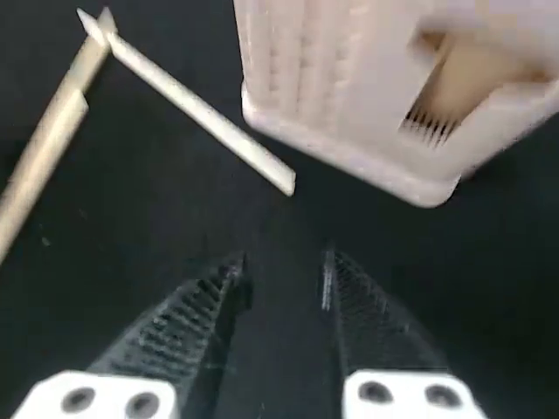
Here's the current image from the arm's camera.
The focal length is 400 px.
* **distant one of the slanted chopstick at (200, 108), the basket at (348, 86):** The slanted chopstick
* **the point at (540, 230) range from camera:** 0.221 metres
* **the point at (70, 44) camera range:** 0.247 metres
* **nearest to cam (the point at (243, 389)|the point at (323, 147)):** The point at (243, 389)
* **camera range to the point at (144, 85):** 0.242 metres
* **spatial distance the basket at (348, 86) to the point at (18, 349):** 0.208 metres
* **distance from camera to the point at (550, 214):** 0.224 metres
